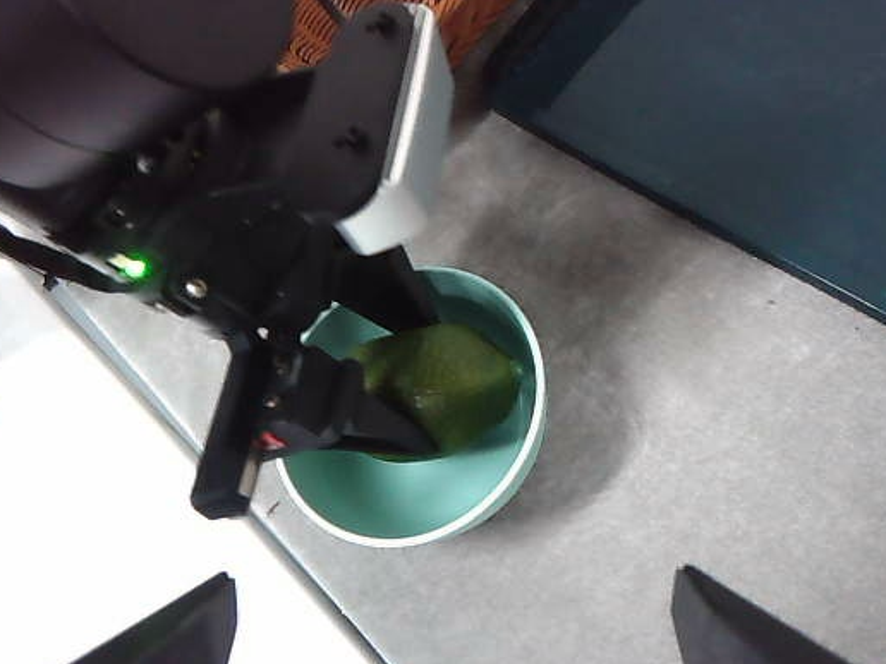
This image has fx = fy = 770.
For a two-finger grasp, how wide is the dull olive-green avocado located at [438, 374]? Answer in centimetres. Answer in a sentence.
The real width of the dull olive-green avocado located at [438, 374] is roughly 5.5 centimetres.
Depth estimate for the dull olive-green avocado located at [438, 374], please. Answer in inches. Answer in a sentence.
In this image, the depth of the dull olive-green avocado located at [438, 374] is roughly 11.6 inches.
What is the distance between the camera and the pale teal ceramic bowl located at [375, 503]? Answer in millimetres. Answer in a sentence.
Seen from the camera, the pale teal ceramic bowl located at [375, 503] lies at a depth of 342 millimetres.
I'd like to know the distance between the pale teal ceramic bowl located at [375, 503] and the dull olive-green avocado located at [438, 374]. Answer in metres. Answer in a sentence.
From the pale teal ceramic bowl located at [375, 503] to the dull olive-green avocado located at [438, 374] it is 0.078 metres.
